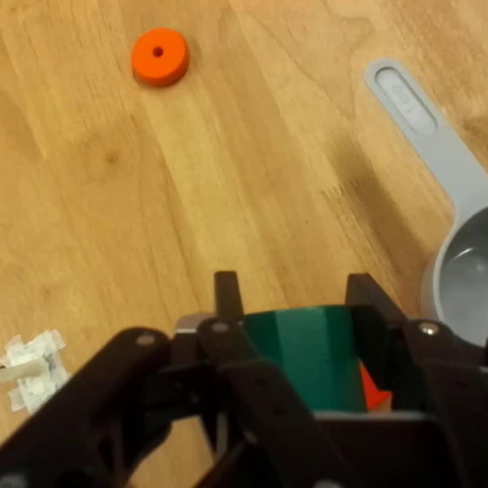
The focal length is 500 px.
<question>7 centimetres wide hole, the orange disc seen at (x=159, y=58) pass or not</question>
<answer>yes</answer>
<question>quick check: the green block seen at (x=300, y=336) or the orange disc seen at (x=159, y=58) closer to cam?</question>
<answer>the green block</answer>
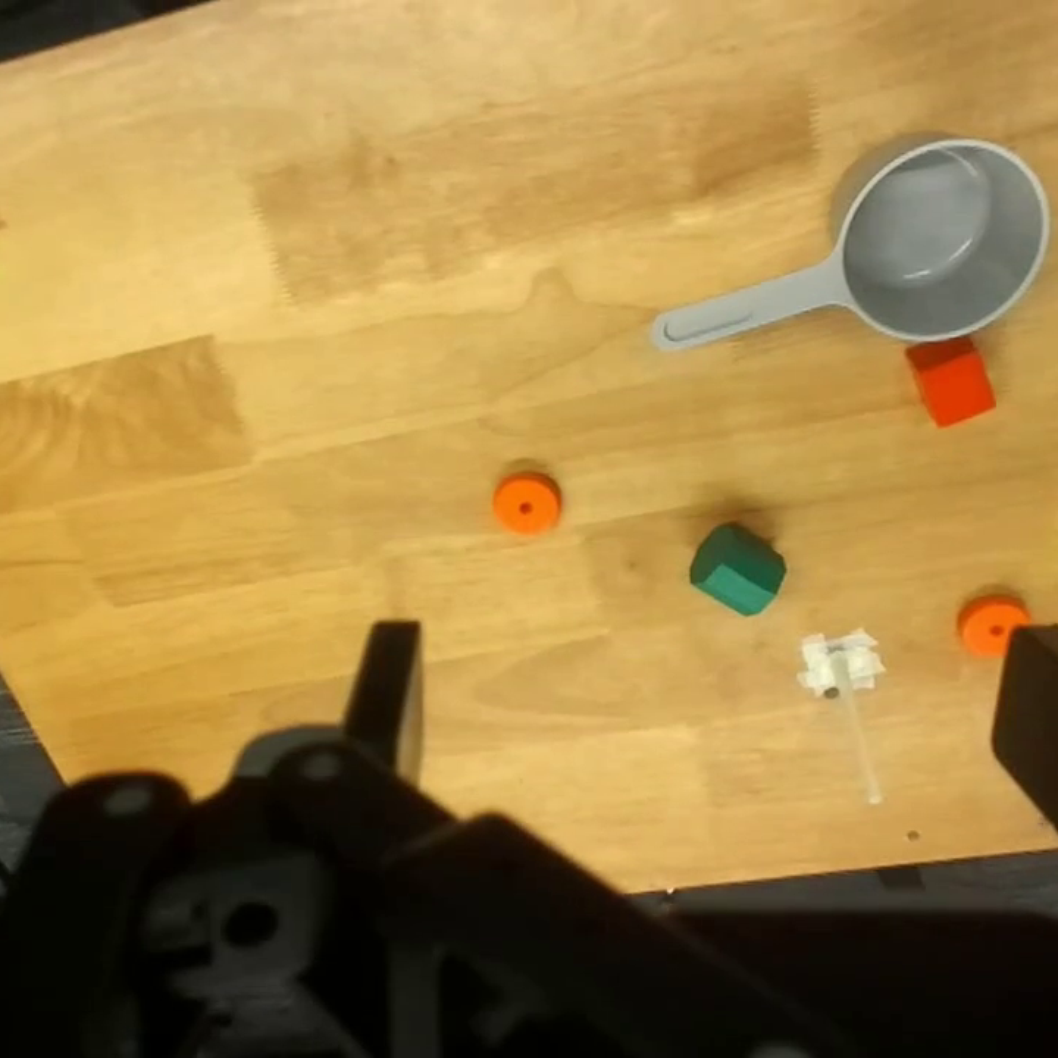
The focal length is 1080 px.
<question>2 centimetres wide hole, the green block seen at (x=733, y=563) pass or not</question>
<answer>no</answer>
